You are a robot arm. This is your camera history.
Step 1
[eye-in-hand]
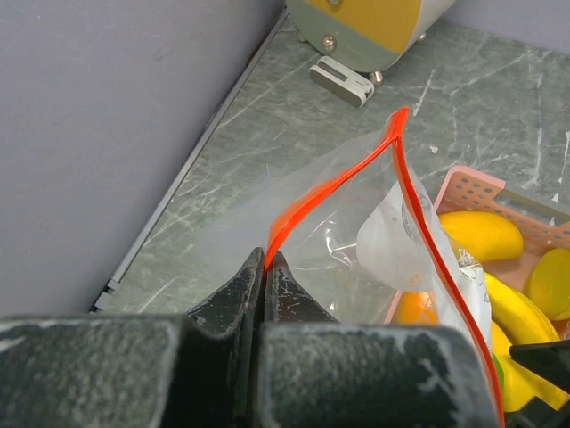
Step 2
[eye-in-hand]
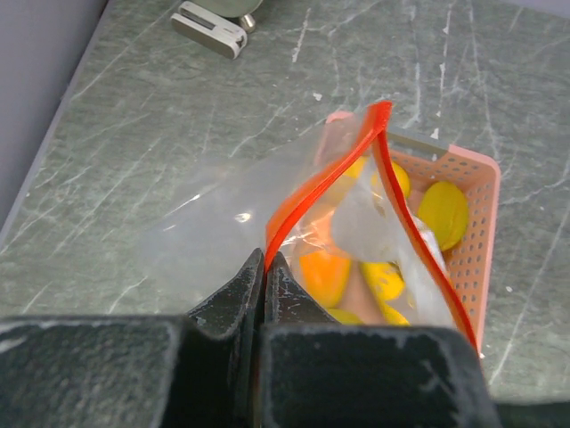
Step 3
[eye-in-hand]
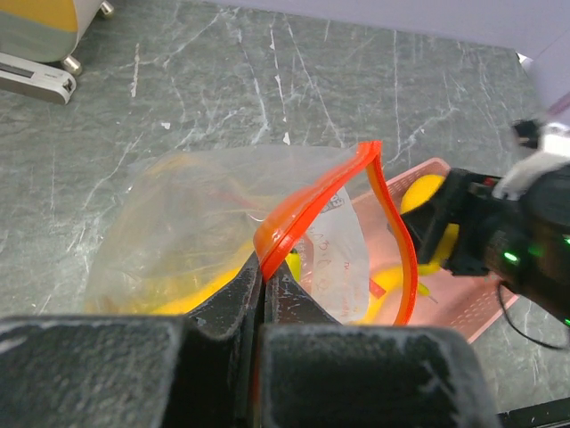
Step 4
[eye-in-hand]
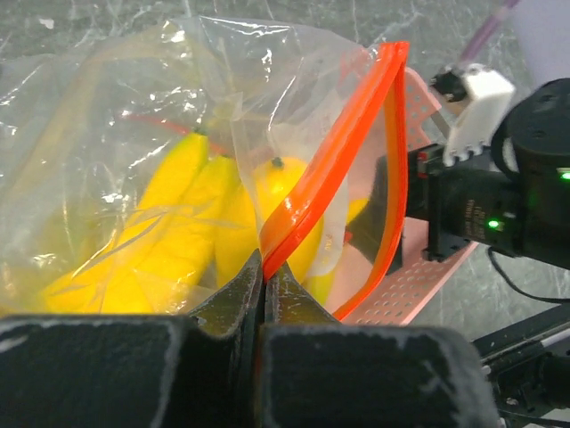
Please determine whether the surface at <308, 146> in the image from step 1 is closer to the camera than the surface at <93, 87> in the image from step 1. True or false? False
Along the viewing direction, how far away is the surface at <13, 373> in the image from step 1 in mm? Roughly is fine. Estimated at 30mm.
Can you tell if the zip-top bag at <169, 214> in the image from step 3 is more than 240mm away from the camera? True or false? True
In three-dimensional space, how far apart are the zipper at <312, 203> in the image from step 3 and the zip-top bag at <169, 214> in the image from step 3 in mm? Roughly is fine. I get 332mm.
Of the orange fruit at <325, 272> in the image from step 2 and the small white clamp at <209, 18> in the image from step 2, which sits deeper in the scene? The small white clamp is the more distant one.
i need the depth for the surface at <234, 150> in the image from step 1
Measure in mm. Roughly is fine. Its depth is about 532mm.
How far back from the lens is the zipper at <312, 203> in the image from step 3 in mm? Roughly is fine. About 131mm from the camera.
